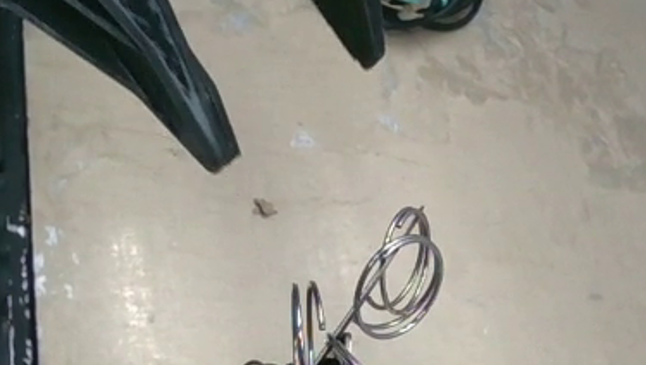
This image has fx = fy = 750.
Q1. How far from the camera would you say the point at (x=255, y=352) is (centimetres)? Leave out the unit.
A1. 43.8

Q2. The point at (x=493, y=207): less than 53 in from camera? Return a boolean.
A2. true

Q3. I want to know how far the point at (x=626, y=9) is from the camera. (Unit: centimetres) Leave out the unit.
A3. 69.5

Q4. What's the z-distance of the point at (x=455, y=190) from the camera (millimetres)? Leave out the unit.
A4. 538

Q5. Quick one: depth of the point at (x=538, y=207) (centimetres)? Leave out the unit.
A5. 55.0

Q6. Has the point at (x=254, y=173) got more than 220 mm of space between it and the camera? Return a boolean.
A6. true

